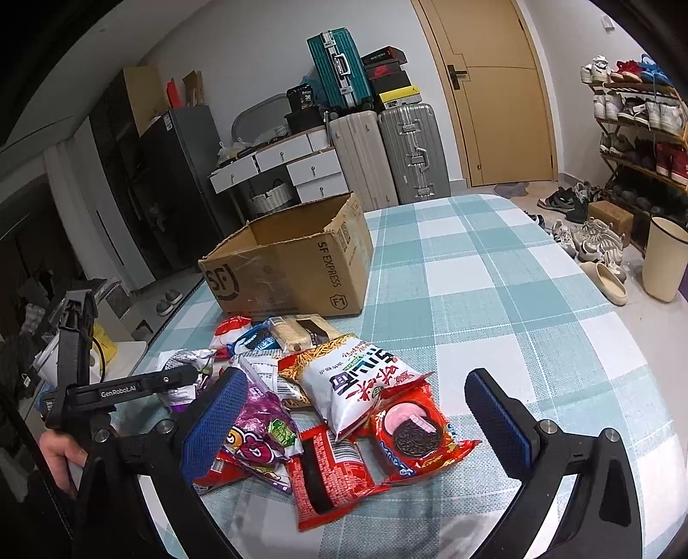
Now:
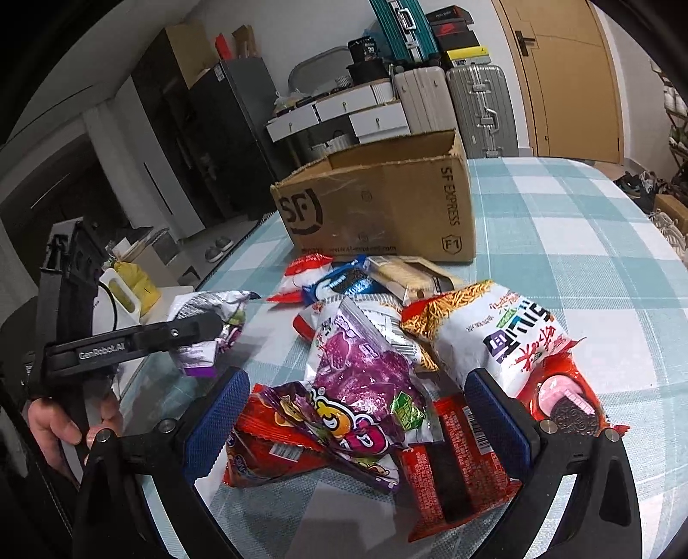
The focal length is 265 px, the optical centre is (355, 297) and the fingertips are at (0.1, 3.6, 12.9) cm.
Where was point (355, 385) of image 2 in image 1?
[244, 414]
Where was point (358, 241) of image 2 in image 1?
[268, 305]
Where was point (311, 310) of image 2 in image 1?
[227, 364]
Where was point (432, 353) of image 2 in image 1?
[303, 392]
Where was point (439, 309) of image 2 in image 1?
[303, 360]
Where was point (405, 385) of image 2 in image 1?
[282, 415]
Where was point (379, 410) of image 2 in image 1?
[259, 430]
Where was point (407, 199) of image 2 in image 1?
[297, 270]
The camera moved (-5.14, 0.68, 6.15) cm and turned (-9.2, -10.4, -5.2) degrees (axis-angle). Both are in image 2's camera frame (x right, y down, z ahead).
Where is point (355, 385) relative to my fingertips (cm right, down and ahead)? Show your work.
In image 1: (244, 414)
Lens distortion: too large to triangulate
Depth by eye ≈ 12.0 cm
Right of the camera = (x − centre x) × depth / focal length = (355 − 355) × 12.0 / 265 = 0.0 cm
Down from the camera = (y − centre y) × depth / focal length = (385 − 297) × 12.0 / 265 = 4.0 cm
From the fingertips = (right, down, depth) − fingertips = (0.0, 4.0, 12.0) − (0.1, 3.6, 12.9) = (-0.1, 0.4, -0.9) cm
Between the fingers? yes
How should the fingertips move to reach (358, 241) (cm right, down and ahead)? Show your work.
In image 1: (268, 305)
Lens distortion: too large to triangulate
Depth by eye ≈ 26.3 cm
Right of the camera = (x − centre x) × depth / focal length = (358 − 355) × 26.3 / 265 = 0.3 cm
Down from the camera = (y − centre y) × depth / focal length = (241 − 297) × 26.3 / 265 = -5.6 cm
From the fingertips = (right, down, depth) − fingertips = (0.3, -5.6, 26.3) − (0.1, 3.6, 12.9) = (0.2, -9.2, 13.4) cm
Between the fingers? no
